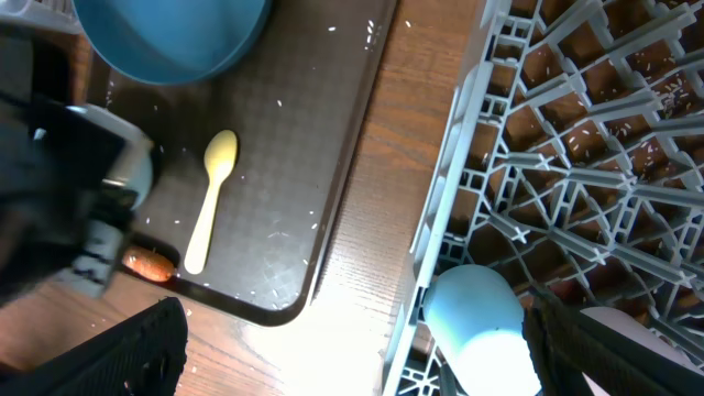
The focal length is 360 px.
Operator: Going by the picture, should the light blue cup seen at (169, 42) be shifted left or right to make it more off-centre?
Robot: left
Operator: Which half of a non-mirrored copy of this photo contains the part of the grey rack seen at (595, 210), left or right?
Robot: right
